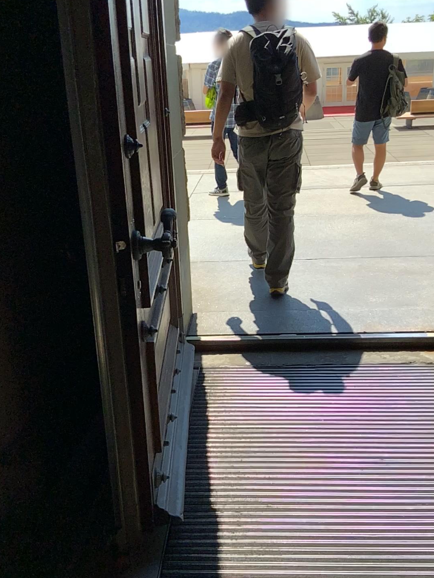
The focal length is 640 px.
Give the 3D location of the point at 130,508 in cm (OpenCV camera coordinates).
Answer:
(-25, 65, 189)

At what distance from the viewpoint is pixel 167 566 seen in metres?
1.90

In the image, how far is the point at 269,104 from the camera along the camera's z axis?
11.9 feet

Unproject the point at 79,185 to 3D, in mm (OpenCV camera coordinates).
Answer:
(-335, -252, 1563)

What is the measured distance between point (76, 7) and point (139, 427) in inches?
44.2

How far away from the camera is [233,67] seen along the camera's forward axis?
12.1 ft

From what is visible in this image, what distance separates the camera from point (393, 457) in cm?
235

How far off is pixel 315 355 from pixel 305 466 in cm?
90

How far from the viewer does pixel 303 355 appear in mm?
3153

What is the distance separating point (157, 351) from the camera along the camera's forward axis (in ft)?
6.51

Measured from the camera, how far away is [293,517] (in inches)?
81.5

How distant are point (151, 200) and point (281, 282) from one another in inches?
86.8

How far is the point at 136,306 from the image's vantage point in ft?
5.89

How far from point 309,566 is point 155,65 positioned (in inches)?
58.7

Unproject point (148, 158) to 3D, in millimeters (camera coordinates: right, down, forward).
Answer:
(-186, -357, 1753)

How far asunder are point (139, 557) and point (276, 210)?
2435mm

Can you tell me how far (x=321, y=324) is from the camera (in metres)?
3.40
